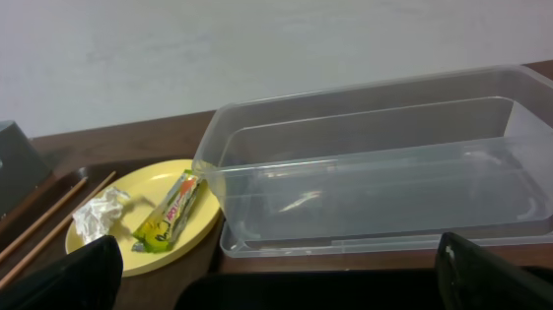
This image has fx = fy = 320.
Operator: How far are the tips of the gripper jaws from the yellow plate near (149, 182)? Measure in cm.
Robot: 38.7
